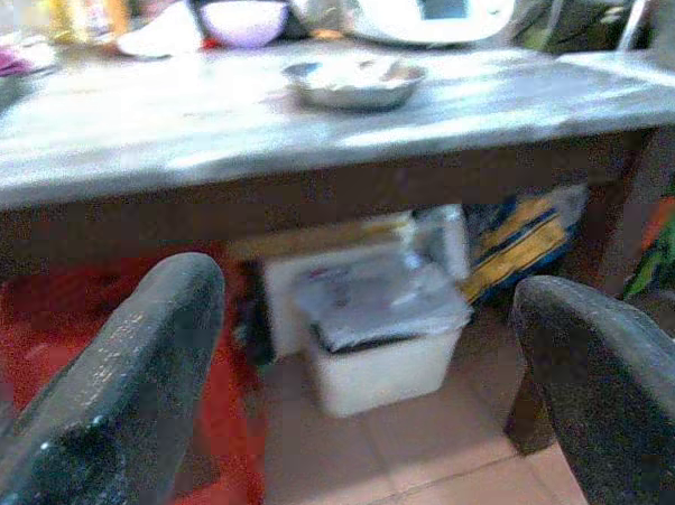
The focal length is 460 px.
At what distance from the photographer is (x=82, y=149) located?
0.370m

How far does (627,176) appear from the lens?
55.8 cm

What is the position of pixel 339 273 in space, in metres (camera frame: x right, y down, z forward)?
(0.003, 0.047, 1.000)

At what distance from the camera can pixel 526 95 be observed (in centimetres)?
51.9

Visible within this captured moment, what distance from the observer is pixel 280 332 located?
1.082 metres

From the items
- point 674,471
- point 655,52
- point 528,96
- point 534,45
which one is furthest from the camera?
point 534,45

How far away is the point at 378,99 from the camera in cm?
44.7

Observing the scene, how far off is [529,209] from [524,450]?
0.494 meters

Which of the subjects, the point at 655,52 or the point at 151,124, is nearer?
the point at 151,124

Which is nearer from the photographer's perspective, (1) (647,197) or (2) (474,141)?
(2) (474,141)

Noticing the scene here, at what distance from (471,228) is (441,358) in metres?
0.319

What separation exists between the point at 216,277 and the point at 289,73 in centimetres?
44.0

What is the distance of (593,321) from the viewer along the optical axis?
7.5 centimetres

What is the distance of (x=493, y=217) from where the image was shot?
3.349ft

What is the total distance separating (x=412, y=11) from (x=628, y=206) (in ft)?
1.527

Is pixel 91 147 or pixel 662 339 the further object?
pixel 91 147

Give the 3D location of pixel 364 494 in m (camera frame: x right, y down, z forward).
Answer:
(0.053, 0.465, 0.861)

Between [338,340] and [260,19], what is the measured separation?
57.8cm

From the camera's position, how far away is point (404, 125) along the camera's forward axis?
420 millimetres

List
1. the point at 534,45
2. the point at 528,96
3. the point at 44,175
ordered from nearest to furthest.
1. the point at 44,175
2. the point at 528,96
3. the point at 534,45

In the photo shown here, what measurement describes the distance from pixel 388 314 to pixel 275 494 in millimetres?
408

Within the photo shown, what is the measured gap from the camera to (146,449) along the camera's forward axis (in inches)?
2.53

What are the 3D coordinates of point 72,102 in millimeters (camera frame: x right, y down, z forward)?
(-292, -165, 497)
